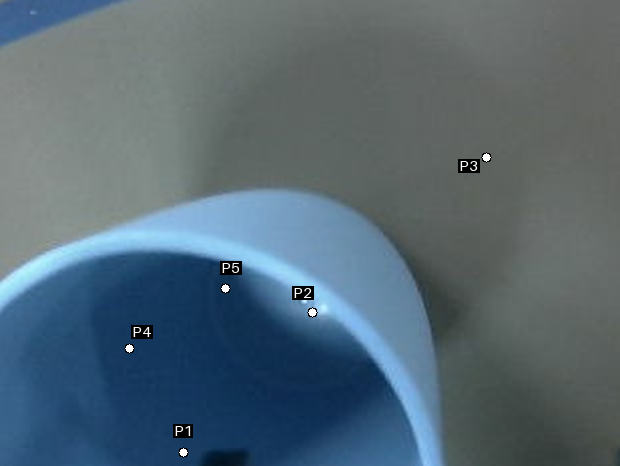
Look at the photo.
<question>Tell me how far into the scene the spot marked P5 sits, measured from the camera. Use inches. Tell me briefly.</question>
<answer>The spot marked P5 sits about 9.2 inches away.</answer>
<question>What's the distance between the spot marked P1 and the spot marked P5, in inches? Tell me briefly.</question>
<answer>Roughly 1.9 inches in a straight line.</answer>
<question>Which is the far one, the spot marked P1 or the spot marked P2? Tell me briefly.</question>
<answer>The spot marked P2, it's more distant.</answer>
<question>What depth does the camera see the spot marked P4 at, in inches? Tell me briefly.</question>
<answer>Close to 8.0 inches.</answer>
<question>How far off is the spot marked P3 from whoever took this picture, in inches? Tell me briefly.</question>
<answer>Somewhere near 8.6 inches.</answer>
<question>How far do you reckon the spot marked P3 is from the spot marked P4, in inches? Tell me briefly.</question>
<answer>I'd say 3.6 inches.</answer>
